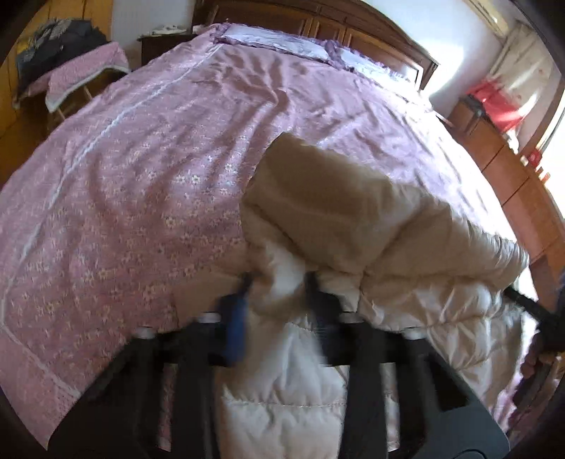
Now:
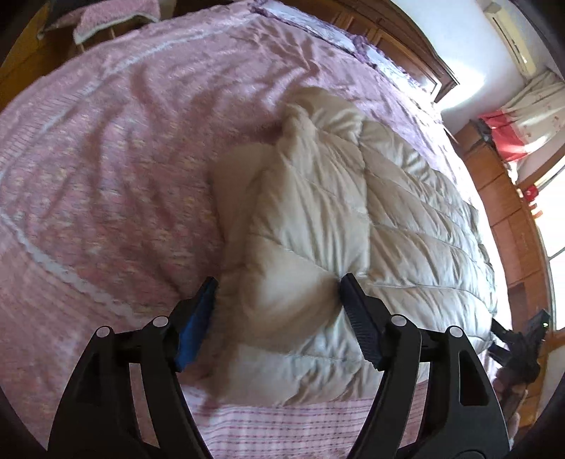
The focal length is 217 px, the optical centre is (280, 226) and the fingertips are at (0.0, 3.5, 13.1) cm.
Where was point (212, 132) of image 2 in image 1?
[163, 249]
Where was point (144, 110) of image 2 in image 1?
[102, 221]
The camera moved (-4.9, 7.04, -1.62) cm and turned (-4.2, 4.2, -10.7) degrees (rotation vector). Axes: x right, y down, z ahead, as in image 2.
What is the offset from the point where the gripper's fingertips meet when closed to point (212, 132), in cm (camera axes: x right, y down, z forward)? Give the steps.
Match in image 1: (163, 249)
Lens distortion: too large to triangulate
Depth by eye ≈ 17.4 cm
Right of the camera ≈ -6.1 cm
Down from the camera ≈ -8.4 cm
Offset = (right, down, depth) - fingertips = (-6.1, -8.4, 17.4) - (0.0, 3.5, 13.1) = (-6.1, -11.9, 4.3) cm
Between the fingers? no
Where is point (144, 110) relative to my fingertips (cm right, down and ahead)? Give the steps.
Match in image 1: (102, 221)
Lens distortion: too large to triangulate
Depth by eye ≈ 16.3 cm
Right of the camera ≈ -13.7 cm
Down from the camera ≈ -11.7 cm
Offset = (right, down, depth) - fingertips = (-13.7, -11.7, 16.3) - (0.0, 3.5, 13.1) = (-13.7, -15.2, 3.2) cm
Between the fingers? no
